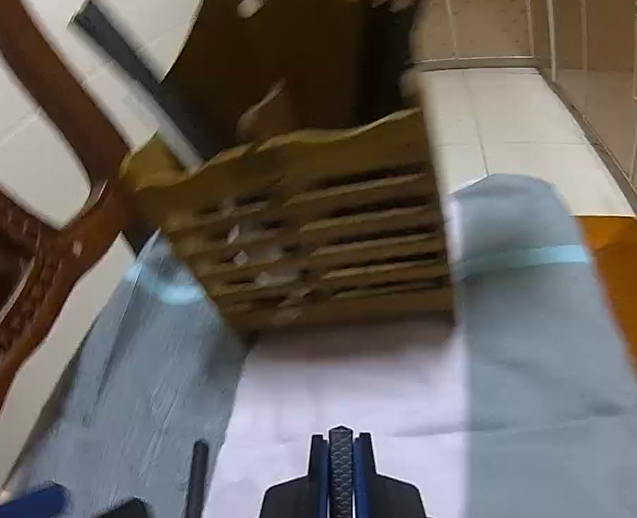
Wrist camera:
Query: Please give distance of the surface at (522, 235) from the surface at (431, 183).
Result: About 12.0 centimetres
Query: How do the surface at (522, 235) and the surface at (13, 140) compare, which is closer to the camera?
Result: The surface at (522, 235)
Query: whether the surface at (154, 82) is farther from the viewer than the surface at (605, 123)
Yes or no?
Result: No
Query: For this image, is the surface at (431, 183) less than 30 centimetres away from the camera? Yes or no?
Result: Yes
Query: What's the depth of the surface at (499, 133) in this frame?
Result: About 131.6 centimetres
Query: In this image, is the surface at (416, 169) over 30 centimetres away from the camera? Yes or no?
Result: No
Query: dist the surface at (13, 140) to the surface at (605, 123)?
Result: About 140.3 centimetres
